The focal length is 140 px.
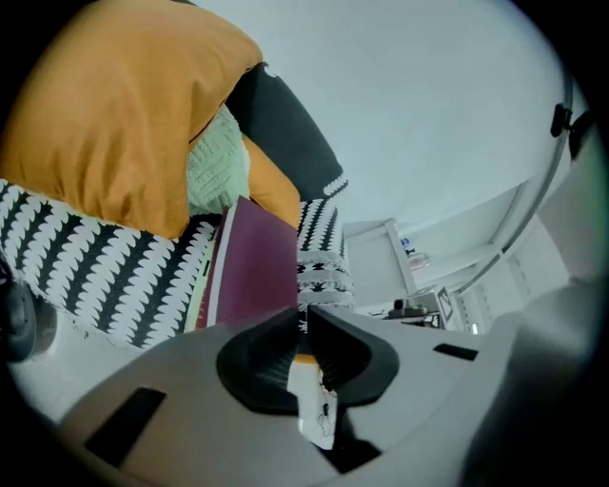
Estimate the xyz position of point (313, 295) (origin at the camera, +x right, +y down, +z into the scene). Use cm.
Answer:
(3.1, 15.3, 37.9)

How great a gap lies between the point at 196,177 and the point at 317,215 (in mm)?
437

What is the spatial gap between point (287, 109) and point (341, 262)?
518 millimetres

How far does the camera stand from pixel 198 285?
22.7 centimetres

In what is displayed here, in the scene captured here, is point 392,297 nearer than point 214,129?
No

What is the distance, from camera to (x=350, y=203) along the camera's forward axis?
29.52 inches

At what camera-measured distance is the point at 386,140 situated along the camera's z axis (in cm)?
47.1

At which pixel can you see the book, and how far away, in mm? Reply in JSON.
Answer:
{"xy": [252, 277], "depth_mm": 206}

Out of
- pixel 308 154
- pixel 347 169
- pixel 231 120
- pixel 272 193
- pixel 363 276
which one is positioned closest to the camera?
pixel 231 120

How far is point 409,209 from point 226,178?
974 mm

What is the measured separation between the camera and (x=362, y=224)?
35.03 inches

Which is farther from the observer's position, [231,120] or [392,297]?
[392,297]

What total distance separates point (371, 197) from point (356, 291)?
1.772 feet

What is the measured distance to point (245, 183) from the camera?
0.934 ft

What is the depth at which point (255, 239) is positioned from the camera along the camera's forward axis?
8.90 inches

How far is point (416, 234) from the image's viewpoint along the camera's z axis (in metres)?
0.87

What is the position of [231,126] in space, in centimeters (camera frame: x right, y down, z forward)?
(-14.0, -22.5, 22.5)

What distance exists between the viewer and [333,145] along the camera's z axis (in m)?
0.51
